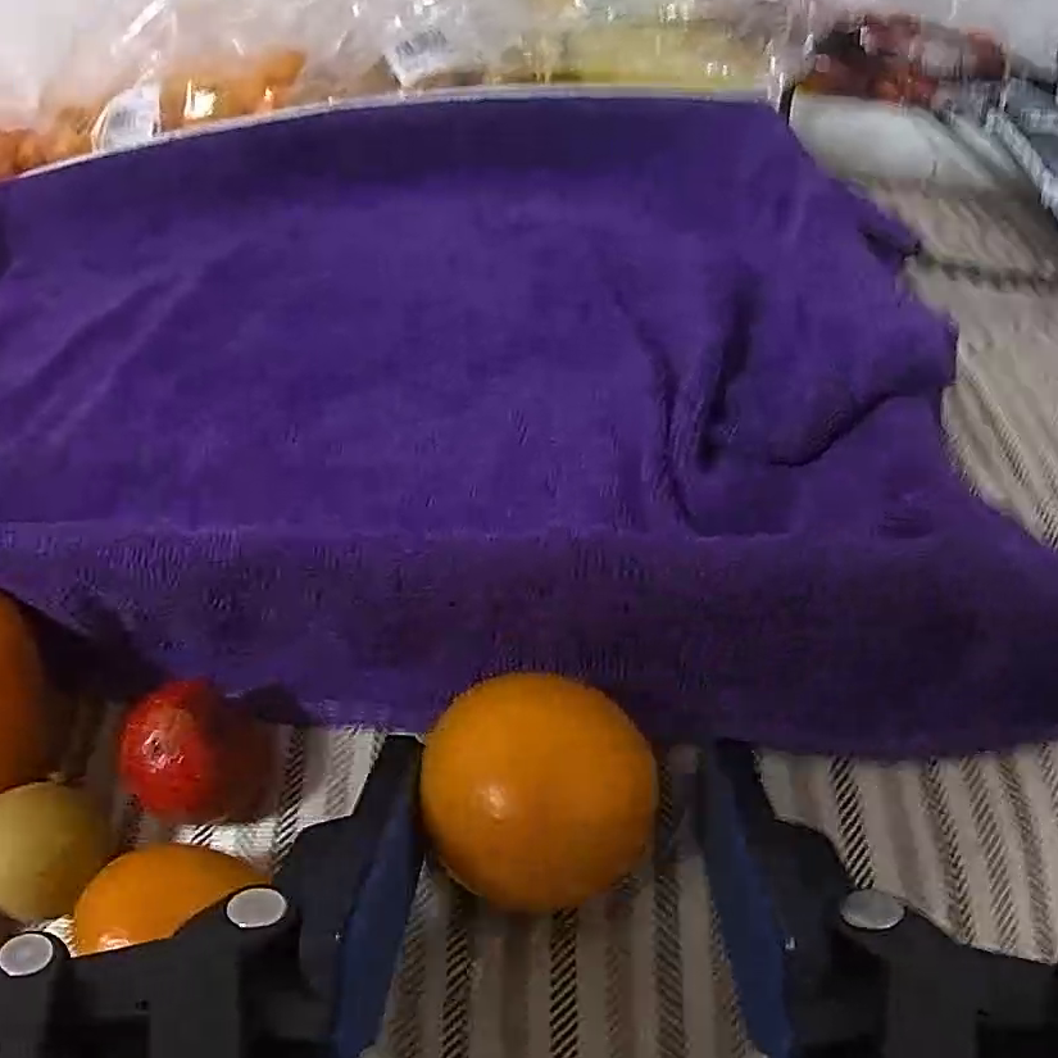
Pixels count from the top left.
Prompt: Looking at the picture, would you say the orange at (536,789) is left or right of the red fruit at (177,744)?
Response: right

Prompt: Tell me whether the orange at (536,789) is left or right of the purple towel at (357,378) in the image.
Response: right

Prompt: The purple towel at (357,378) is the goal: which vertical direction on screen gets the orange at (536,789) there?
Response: up

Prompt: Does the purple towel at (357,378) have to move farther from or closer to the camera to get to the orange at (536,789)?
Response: closer

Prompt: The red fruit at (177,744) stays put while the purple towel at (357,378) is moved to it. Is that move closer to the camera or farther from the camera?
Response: closer

